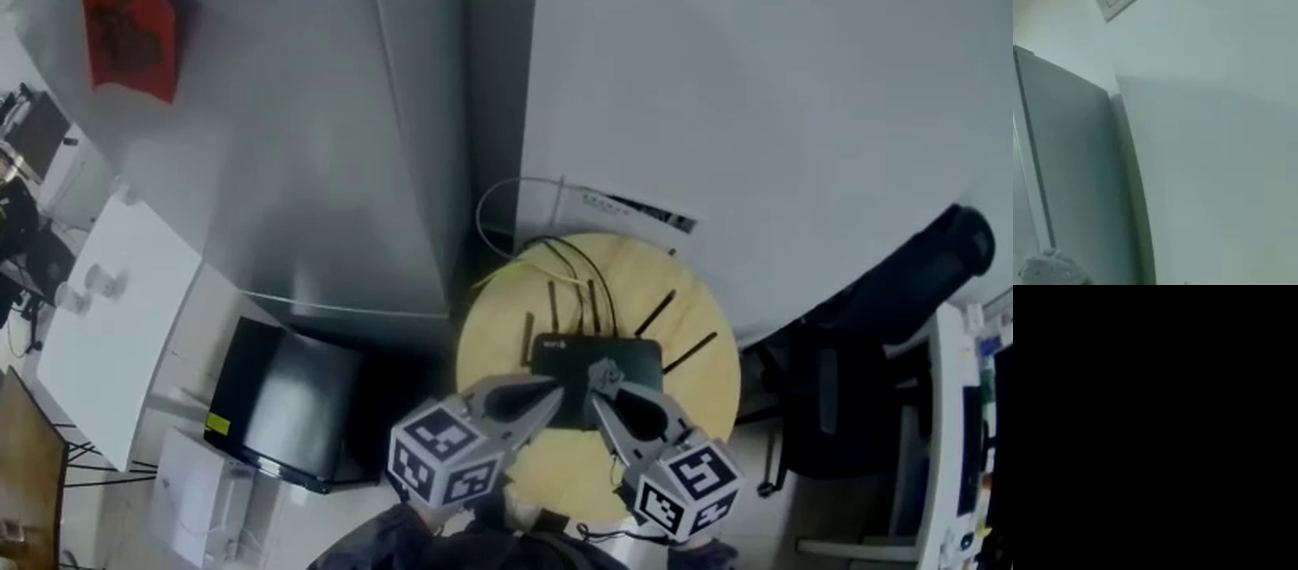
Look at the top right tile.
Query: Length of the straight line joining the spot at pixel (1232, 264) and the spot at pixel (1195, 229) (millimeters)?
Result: ~122 mm
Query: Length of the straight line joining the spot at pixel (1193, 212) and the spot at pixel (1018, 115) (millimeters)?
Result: ~464 mm
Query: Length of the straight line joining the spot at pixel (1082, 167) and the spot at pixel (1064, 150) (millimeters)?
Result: ~81 mm
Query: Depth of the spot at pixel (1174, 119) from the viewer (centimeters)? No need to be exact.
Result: ~55 cm
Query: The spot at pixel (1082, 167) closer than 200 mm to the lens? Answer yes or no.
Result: no
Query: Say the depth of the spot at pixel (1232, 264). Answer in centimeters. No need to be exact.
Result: ~46 cm
